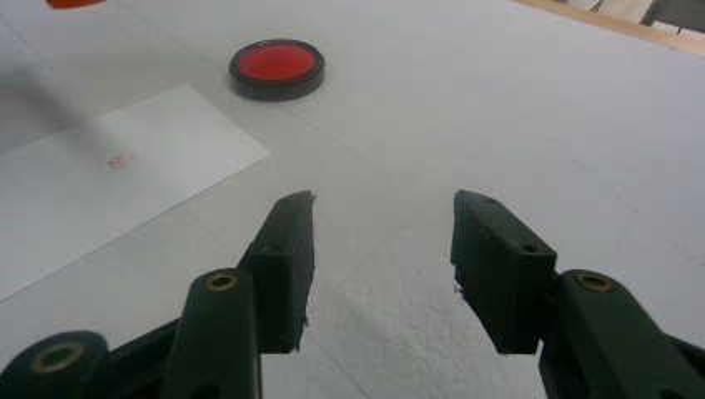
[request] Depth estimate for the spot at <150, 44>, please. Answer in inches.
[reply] Looks like 11.9 in.
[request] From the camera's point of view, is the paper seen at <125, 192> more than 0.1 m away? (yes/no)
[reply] yes
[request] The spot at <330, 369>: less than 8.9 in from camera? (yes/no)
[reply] yes
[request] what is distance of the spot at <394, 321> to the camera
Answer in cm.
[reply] Its depth is about 14.5 cm.
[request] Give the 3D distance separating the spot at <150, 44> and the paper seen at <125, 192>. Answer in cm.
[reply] Close to 17.7 cm.
